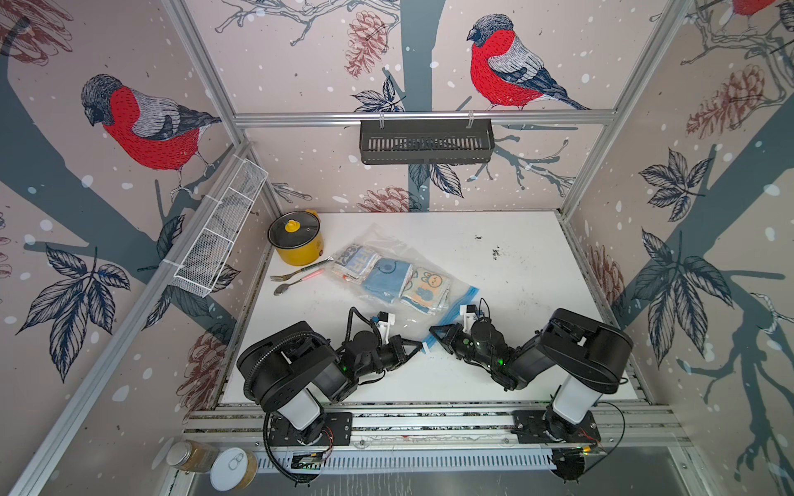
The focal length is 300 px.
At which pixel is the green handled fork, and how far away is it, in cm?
(273, 277), 103.4 cm
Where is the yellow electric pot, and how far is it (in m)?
(296, 235), 1.090 m
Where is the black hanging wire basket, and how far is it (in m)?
(383, 141), 0.950 m
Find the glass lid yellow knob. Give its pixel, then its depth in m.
(288, 230), 1.004 m
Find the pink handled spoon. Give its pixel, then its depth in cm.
(281, 289), 101.4 cm
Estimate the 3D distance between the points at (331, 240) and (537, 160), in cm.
82.4
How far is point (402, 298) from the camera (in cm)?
95.2
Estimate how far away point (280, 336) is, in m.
0.50
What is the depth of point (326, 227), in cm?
119.9
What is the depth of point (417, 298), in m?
0.96
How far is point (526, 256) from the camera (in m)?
1.09
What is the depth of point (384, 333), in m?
0.80
